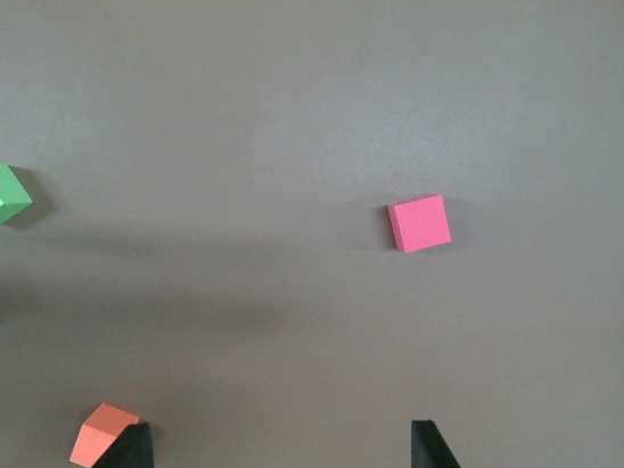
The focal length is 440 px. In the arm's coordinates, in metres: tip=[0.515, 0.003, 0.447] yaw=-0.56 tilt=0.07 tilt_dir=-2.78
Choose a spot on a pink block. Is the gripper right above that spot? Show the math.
Pink block: at (419, 222)
Where the gripper would land: (316, 253)
Offset right in the image ≈ 0.129 m
Offset up in the image ≈ 0.046 m
Image right, in the arm's axes = (cos(yaw), sin(yaw)) = (cos(-0.56), sin(-0.56)) = (0.847, -0.531)
Image up, in the arm's axes = (-sin(yaw), cos(yaw)) = (0.531, 0.847)
Move = offset right × image right + offset up × image up = 0.129 × (0.847, -0.531) + 0.046 × (0.531, 0.847) = (0.134, -0.030) m
Target = tip + move = (0.515, 0.003) + (0.134, -0.030) = (0.649, -0.027) m
Distance to move = √(0.134² + (-0.030)²) = 0.137 m
Lined up (within 0.02 m)? 0.137 ≥ 0.02, so no
